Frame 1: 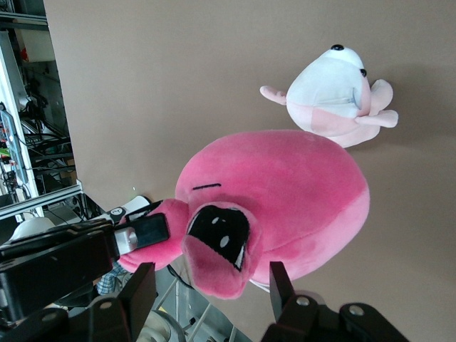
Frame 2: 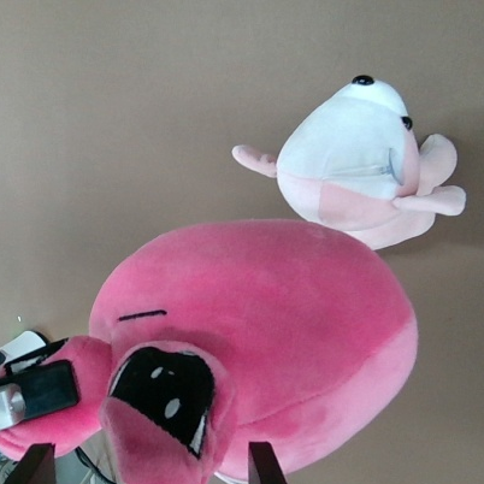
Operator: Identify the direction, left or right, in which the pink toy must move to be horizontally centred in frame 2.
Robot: Left
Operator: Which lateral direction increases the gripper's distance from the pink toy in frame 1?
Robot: Left
